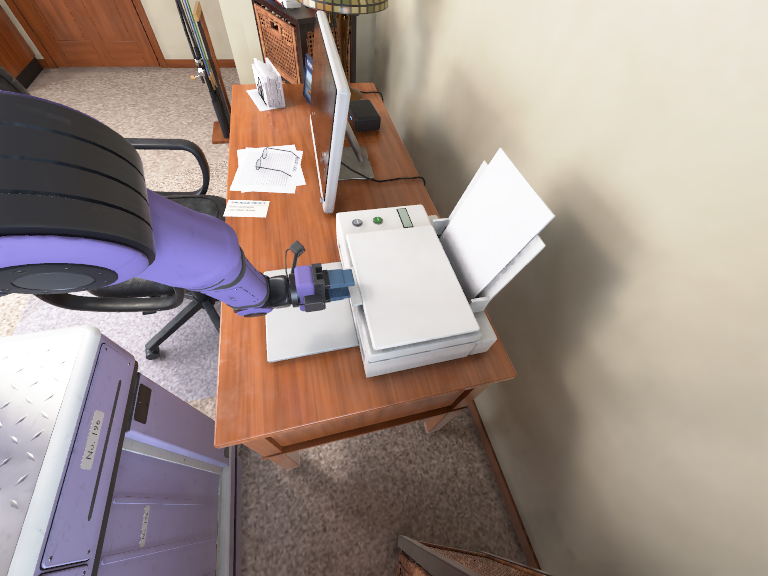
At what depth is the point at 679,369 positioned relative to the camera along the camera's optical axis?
0.563m

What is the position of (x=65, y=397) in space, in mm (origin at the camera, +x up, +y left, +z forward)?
(-168, 490, 479)

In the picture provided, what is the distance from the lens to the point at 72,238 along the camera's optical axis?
178mm

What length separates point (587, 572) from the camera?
87.0 centimetres

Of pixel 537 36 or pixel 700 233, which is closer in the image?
pixel 700 233

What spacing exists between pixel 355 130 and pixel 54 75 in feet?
11.710

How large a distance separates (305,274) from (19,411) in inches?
18.26

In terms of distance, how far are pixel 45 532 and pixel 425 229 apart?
0.815 m

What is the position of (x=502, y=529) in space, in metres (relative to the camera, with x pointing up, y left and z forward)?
(-0.934, -0.458, 1.205)

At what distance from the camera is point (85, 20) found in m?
2.744

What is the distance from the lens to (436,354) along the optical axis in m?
0.689

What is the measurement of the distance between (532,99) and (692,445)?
2.713ft

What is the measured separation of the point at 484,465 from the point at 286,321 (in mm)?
1106

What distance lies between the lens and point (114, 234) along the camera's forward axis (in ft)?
0.633

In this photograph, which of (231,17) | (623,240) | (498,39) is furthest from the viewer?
(231,17)

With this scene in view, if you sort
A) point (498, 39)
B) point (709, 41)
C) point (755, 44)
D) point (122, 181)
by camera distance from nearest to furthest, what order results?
point (122, 181) < point (755, 44) < point (709, 41) < point (498, 39)

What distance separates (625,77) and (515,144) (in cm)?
32.4

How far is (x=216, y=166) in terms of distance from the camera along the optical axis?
2.319 m

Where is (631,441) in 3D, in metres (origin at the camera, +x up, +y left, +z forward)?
(-0.334, -0.538, 0.678)

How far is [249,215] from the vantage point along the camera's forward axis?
0.967m

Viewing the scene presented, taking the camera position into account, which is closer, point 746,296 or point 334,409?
point 746,296

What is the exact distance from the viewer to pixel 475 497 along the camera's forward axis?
4.127ft

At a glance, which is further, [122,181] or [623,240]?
[623,240]
